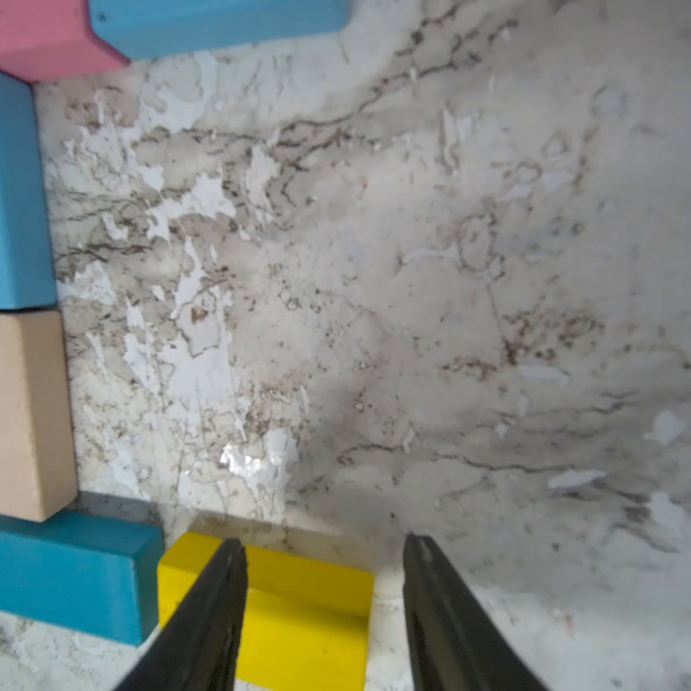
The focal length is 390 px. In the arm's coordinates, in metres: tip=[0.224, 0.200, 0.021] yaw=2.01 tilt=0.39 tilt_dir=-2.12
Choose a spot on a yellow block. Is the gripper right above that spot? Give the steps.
Yellow block: at (300, 622)
Where the gripper would land: (331, 524)
Gap right in the picture ≈ -0.005 m
Gap up in the picture ≈ -0.016 m
Picture right, in the arm's axes = (cos(yaw), sin(yaw)) = (cos(2.01), sin(2.01)) = (-0.425, 0.905)
Picture up, in the arm's axes = (-sin(yaw), cos(yaw)) = (-0.905, -0.425)
Move = gap right * picture right + gap up * picture up = -0.005 * (-0.425, 0.905) + (-0.016) * (-0.905, -0.425) = (0.017, 0.002) m
Target = tip + move = (0.224, 0.200) + (0.017, 0.002) = (0.241, 0.202) m
Distance to move = sqrt(0.017^2 + 0.002^2) = 0.017 m
Lined up (within 0.02 m)? 0.017 < 0.02, so yes
